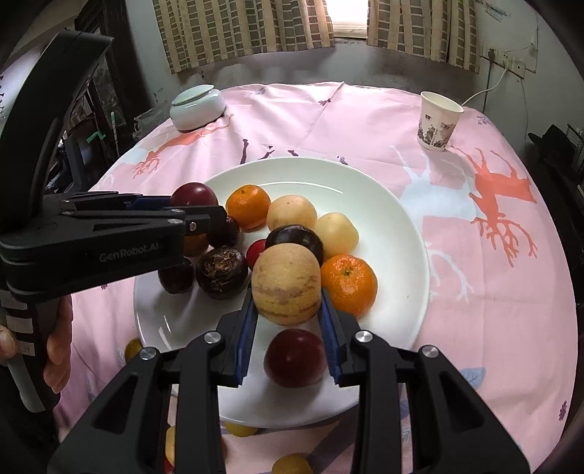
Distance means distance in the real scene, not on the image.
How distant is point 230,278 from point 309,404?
110 millimetres

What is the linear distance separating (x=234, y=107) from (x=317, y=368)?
56.2 cm

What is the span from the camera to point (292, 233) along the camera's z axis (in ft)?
0.523

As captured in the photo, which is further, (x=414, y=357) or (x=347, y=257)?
(x=347, y=257)

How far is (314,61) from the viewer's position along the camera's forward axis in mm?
797

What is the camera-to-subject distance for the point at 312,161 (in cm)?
24.1

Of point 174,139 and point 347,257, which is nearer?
point 347,257

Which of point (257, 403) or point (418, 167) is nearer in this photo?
point (257, 403)

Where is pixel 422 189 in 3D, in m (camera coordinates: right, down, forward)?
(0.164, -0.060, 0.236)

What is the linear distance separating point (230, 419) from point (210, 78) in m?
1.430

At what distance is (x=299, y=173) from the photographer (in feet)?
0.801

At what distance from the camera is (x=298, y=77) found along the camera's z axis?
0.893 metres

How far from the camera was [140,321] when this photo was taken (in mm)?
149

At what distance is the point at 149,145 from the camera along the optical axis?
1.444 feet

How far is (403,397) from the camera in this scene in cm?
11.6

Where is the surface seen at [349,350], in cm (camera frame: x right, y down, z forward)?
(2.1, 4.0, 7.1)

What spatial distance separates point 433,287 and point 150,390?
0.206 meters

